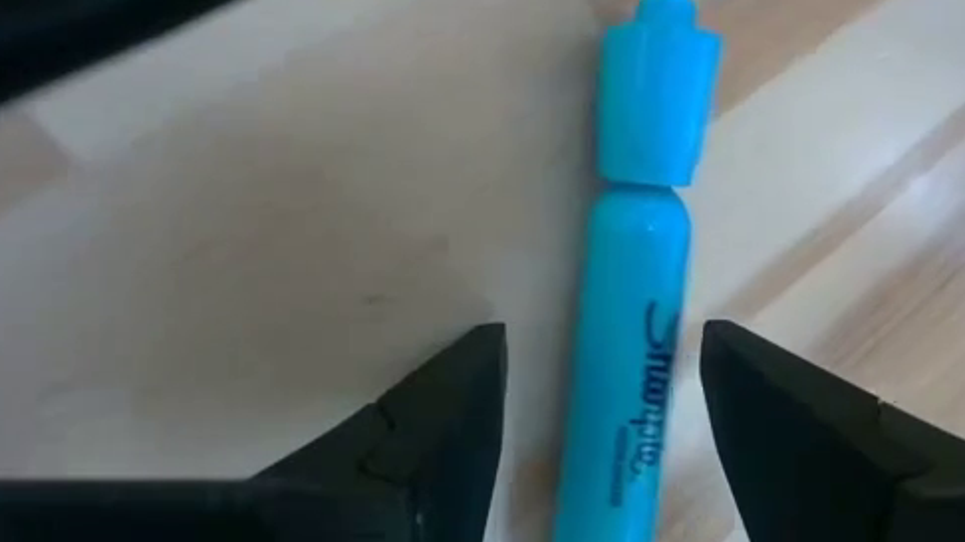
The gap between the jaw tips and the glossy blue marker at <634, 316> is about 19 millimetres.
